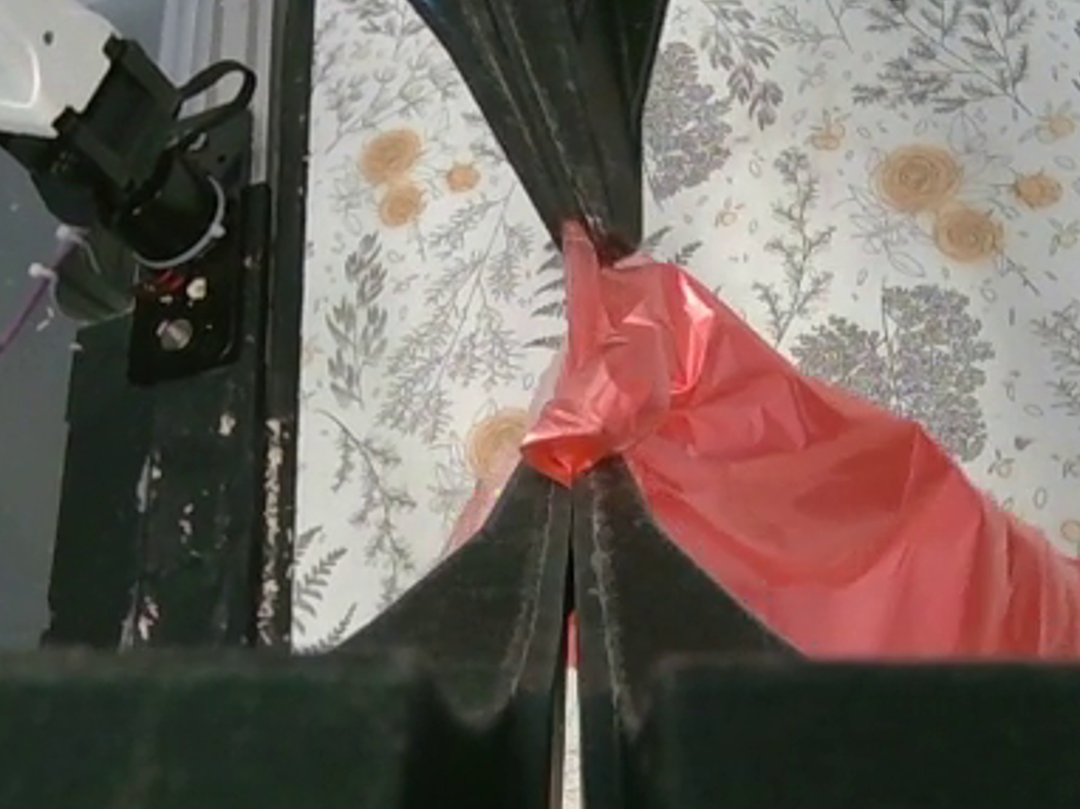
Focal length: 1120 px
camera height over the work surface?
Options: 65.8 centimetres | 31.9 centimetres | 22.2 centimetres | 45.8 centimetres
45.8 centimetres
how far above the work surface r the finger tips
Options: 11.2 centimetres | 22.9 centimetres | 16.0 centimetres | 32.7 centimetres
32.7 centimetres
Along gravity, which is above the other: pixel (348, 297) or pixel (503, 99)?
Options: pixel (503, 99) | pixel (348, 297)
pixel (503, 99)
